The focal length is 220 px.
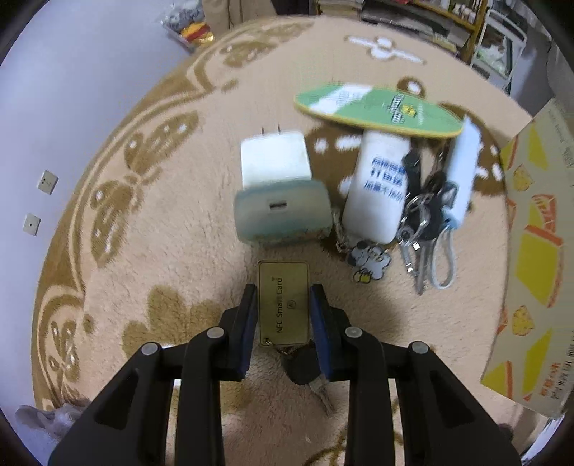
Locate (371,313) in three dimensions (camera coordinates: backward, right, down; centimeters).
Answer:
(-13.5, 5.9, 5.3)

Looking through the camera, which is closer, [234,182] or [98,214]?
[234,182]

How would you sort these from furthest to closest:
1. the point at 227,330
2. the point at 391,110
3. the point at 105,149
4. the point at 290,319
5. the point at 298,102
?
the point at 105,149, the point at 298,102, the point at 391,110, the point at 290,319, the point at 227,330

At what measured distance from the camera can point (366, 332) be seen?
0.244ft

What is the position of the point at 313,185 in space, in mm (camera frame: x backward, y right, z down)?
(-108, 15, -24)

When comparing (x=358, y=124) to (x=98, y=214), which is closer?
(x=358, y=124)

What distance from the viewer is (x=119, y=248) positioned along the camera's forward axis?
16.7 cm

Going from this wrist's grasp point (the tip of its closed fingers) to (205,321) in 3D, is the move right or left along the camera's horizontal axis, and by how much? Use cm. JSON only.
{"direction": "left", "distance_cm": 5.6}

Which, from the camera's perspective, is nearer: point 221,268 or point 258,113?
point 221,268

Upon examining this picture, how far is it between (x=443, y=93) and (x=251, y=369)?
0.339 metres

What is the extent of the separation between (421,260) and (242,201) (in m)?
0.128

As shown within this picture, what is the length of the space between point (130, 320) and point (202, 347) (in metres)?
0.139

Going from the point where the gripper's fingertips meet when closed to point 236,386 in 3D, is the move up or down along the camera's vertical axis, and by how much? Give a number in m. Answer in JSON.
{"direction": "down", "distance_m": 0.074}

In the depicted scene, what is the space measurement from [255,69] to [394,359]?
0.296 metres

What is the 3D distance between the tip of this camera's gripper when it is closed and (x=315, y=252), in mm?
36

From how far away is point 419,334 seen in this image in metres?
0.125

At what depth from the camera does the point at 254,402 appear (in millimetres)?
124

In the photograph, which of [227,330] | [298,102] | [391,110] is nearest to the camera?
[227,330]

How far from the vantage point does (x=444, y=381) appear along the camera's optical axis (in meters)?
0.045

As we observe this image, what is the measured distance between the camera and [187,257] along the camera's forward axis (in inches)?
6.17

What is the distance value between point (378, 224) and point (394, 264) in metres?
0.031

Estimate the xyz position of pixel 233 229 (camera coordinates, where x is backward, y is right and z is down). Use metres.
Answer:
(-0.158, -0.036, -0.003)

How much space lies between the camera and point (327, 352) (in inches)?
2.74

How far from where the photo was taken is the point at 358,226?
0.475 feet

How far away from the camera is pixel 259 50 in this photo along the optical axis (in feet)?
0.773

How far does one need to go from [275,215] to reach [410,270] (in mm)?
105

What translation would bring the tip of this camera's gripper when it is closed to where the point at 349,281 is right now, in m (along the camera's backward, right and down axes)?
(-0.012, 0.044, -0.003)
